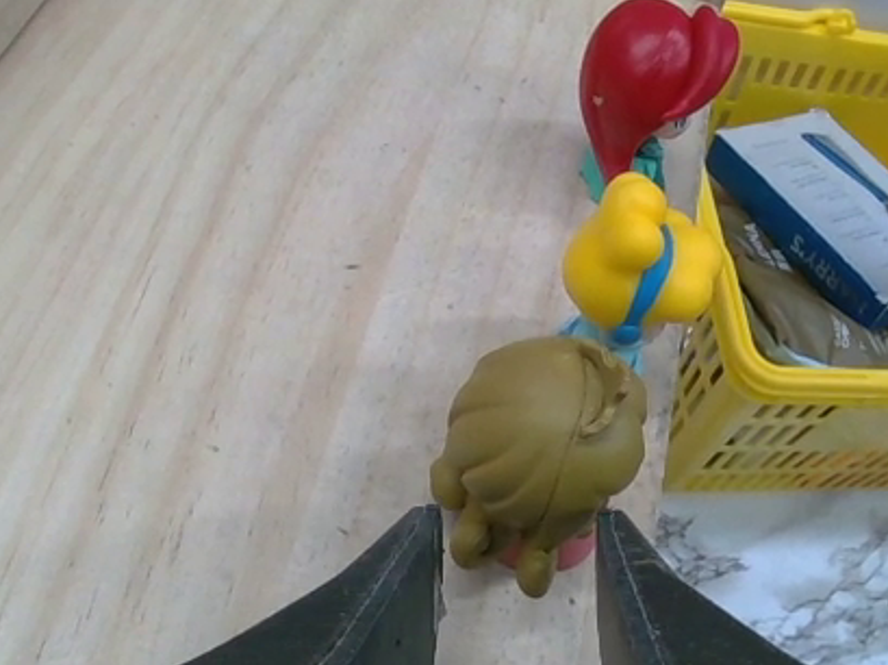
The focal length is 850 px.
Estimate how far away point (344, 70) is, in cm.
23.6
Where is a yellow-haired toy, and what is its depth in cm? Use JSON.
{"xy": [641, 268], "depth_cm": 16.7}
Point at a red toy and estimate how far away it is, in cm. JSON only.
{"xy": [656, 61], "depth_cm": 20.0}
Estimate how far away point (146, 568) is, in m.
0.164
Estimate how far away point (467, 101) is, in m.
0.242
